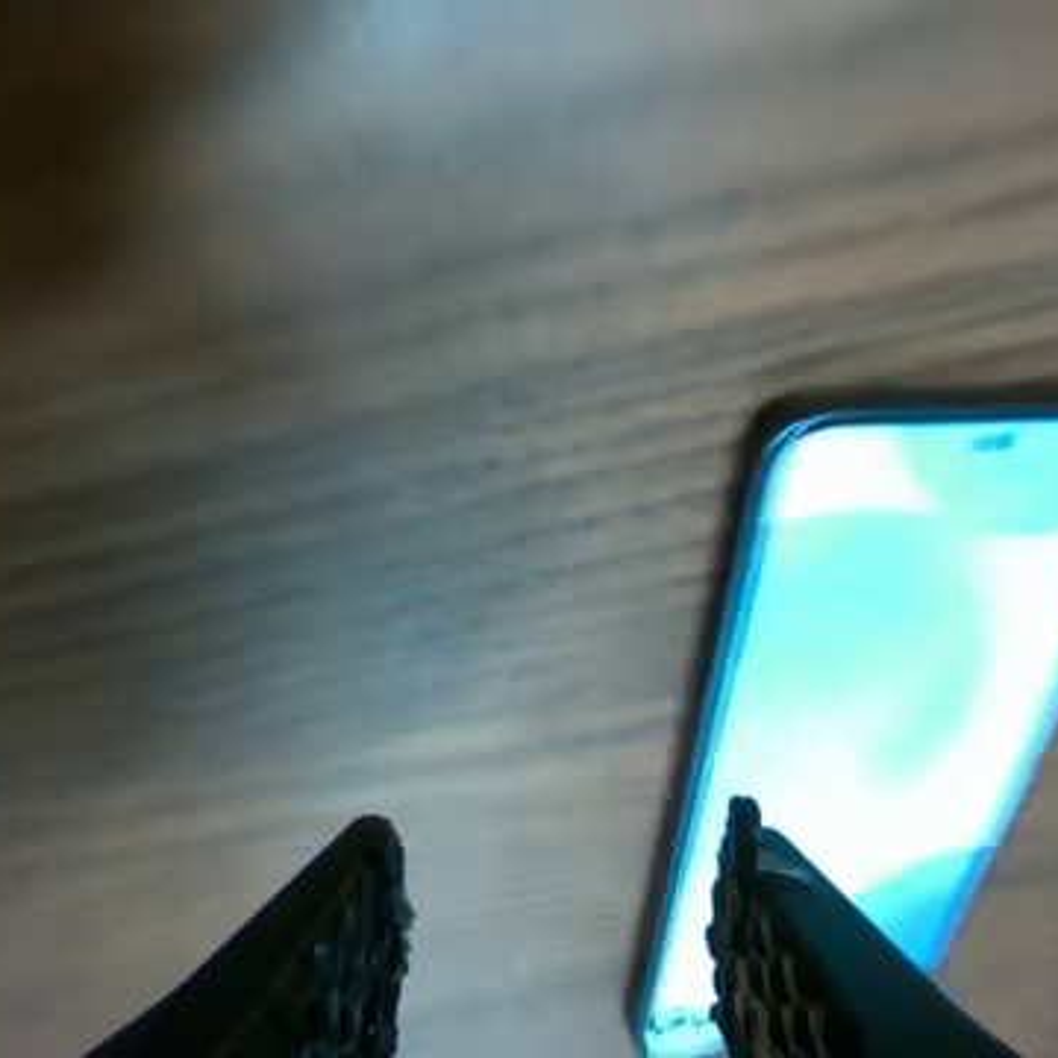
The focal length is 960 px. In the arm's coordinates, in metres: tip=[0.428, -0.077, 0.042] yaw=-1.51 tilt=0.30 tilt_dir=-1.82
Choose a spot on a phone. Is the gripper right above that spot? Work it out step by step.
Phone: at (941, 527)
Going straight down, the gripper lands at: (466, 582)
Error right in the picture ≈ 0.073 m
Error up in the picture ≈ 0.002 m
Picture right, in the arm's axes = (cos(yaw), sin(yaw)) = (cos(-1.51), sin(-1.51)) = (0.061, -0.998)
Picture up, in the arm's axes = (-sin(yaw), cos(yaw)) = (0.998, 0.061)
Move = error right × picture right + error up × picture up = 0.073 × (0.061, -0.998) + 0.002 × (0.998, 0.061) = (0.006, -0.073) m
Target = tip + move = (0.428, -0.077) + (0.006, -0.073) = (0.434, -0.150) m
Distance to move = √(0.006² + (-0.073)²) = 0.073 m
Lined up (within 0.02 m)? 0.073 ≥ 0.02, so no
